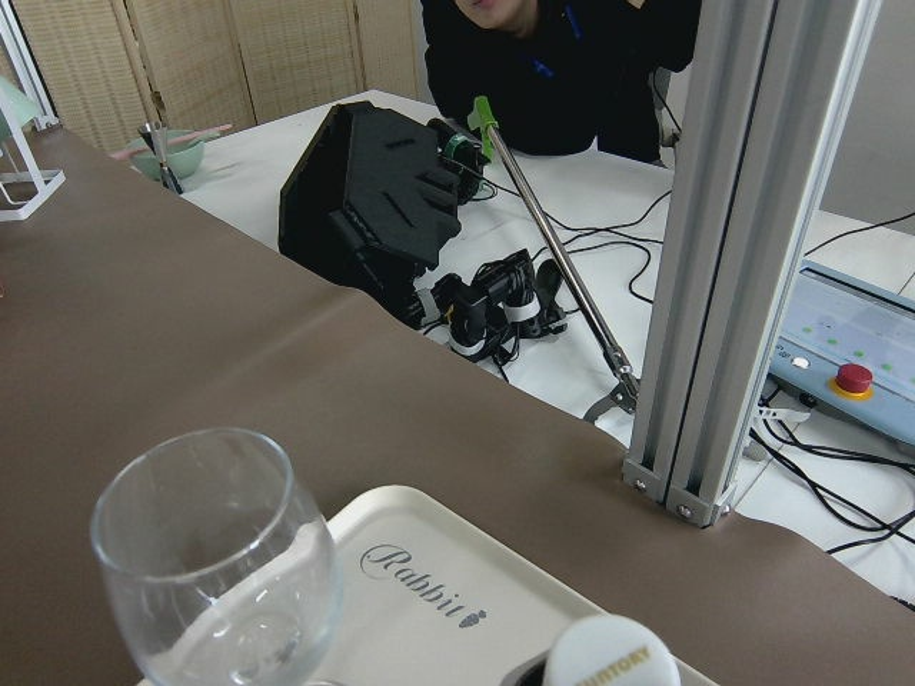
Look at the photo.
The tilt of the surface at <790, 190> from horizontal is 88 degrees.
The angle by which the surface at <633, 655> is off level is 4 degrees.
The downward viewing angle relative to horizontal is 38 degrees.
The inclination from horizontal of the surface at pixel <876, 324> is 2 degrees.
